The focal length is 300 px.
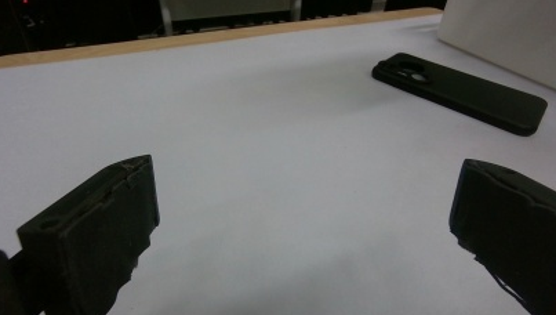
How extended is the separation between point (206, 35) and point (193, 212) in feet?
1.209

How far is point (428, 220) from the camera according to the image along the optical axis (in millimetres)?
193

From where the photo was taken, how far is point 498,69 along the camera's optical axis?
374mm

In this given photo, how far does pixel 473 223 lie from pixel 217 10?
5.853ft

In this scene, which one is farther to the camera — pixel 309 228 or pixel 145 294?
pixel 309 228

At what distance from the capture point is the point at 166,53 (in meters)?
0.364

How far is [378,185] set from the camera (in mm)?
214

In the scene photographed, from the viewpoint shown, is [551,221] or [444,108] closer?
[551,221]

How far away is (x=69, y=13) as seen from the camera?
1.510 meters

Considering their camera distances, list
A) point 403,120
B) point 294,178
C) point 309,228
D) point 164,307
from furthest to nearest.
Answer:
point 403,120, point 294,178, point 309,228, point 164,307

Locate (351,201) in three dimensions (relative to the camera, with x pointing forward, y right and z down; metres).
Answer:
(0.202, 0.049, 0.029)

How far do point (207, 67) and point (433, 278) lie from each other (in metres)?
0.296

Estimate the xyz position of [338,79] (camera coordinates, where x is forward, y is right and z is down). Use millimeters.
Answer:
(333, 67, -87)

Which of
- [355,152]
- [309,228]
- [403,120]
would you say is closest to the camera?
[309,228]

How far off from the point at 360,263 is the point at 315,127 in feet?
0.420

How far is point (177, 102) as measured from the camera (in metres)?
0.282

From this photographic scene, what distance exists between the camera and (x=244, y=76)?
32.8cm

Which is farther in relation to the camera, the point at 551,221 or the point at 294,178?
the point at 294,178

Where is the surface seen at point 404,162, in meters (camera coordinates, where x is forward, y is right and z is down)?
(0.234, 0.099, 0.004)

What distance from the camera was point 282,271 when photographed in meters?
0.162

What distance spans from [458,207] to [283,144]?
165 millimetres

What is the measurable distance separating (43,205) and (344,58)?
337 mm

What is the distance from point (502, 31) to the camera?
1.182 feet
